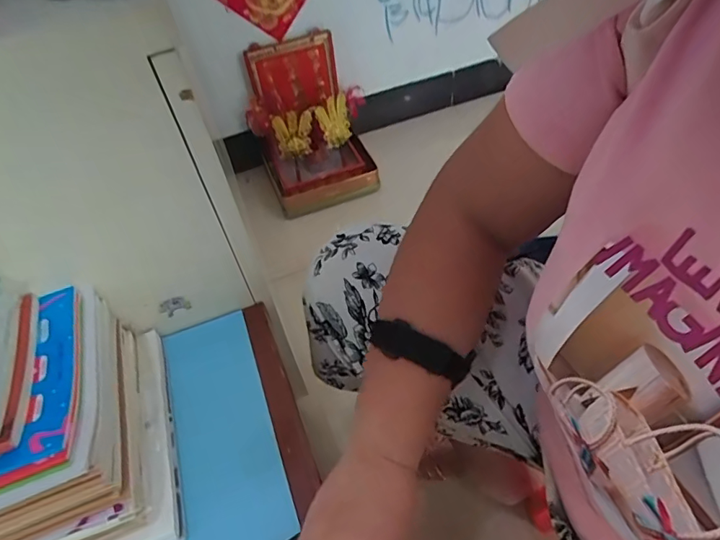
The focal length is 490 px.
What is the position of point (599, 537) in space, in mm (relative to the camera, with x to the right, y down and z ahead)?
(161, 180, 328)

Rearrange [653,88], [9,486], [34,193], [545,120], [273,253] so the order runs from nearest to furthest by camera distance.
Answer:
1. [653,88]
2. [545,120]
3. [9,486]
4. [34,193]
5. [273,253]

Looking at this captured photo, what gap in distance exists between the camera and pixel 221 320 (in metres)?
0.55

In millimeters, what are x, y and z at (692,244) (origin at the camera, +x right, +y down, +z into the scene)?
(138, -11, 202)

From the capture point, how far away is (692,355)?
0.670 ft

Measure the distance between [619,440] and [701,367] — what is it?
49 millimetres

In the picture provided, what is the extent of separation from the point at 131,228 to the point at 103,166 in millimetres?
88

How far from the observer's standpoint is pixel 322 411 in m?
0.79

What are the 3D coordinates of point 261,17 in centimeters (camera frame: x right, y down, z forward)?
(-20.6, -52.7, 101.6)

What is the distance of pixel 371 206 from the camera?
1.17m

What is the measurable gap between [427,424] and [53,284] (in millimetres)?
355

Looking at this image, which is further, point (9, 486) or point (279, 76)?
point (279, 76)

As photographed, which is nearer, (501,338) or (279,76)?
(501,338)

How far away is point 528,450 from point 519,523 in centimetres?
26.1

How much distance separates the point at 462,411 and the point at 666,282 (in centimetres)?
29.3

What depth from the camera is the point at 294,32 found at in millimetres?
1057

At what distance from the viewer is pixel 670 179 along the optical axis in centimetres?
20.8

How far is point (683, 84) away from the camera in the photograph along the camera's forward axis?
0.652 ft

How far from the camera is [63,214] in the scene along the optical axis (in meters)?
0.43

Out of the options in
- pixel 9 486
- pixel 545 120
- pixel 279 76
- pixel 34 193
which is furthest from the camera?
pixel 279 76

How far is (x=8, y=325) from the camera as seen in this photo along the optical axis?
0.39 m

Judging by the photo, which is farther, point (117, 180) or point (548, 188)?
point (117, 180)
